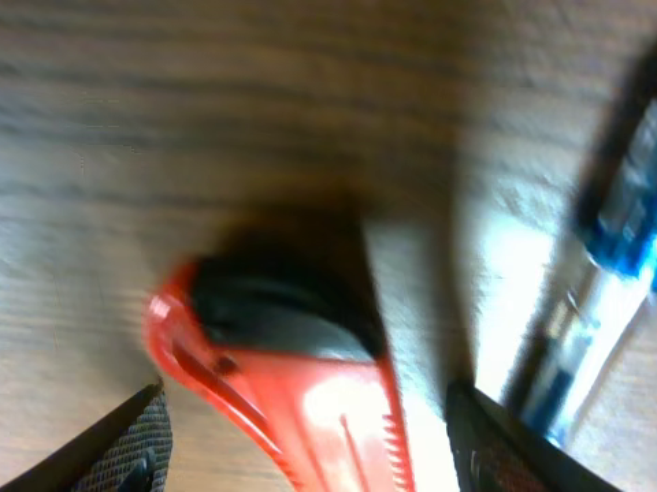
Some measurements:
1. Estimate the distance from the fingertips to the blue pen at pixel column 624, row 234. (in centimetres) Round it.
7
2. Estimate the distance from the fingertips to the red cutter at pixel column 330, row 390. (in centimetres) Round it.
2
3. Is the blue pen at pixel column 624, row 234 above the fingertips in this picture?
yes
